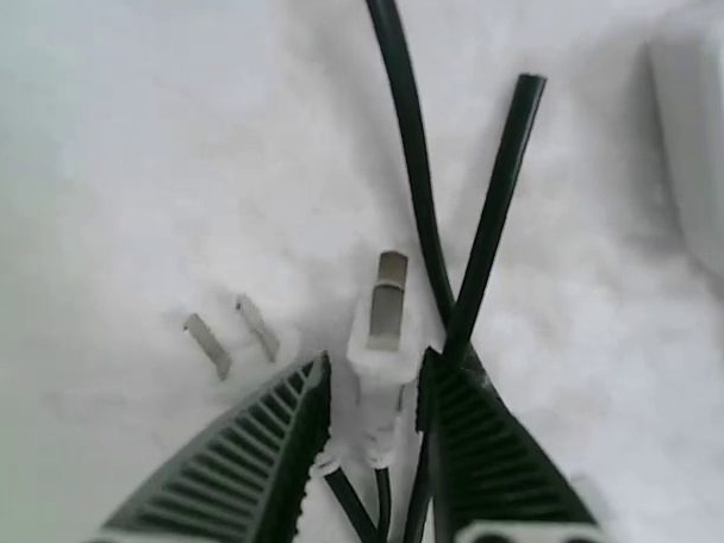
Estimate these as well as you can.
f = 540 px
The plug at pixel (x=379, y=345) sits 4.3 inches from the camera.
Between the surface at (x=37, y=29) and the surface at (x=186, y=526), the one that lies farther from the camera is the surface at (x=37, y=29).
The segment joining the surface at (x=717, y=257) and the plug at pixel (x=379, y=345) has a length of 2.7 inches.
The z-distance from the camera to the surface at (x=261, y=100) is 4.3 inches.
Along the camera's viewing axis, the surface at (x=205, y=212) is 4.7 inches out.
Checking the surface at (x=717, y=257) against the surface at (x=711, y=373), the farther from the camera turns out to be the surface at (x=711, y=373).
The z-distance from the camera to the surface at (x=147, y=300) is 5.0 inches.
